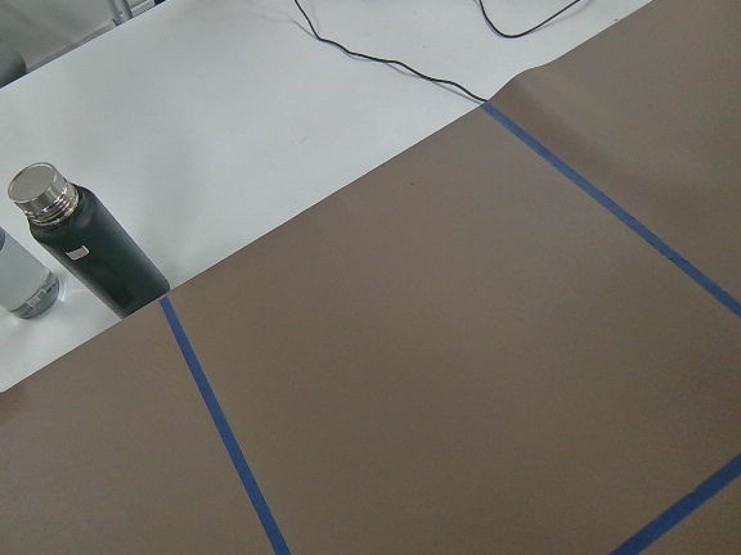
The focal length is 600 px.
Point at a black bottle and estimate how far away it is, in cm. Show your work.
Pixel: (70, 221)
Opposite edges: (62, 263), (110, 215)
Size in the image = √((110 - 62)² + (263 - 215)²) = 68 px
Real size ≈ 6.6 cm
Distance = focal length · real size / size in the image = 600 · 6.6 / 68 = 58.2 cm
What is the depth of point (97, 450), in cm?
52.6
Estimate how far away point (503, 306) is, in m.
0.521
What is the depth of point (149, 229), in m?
0.800
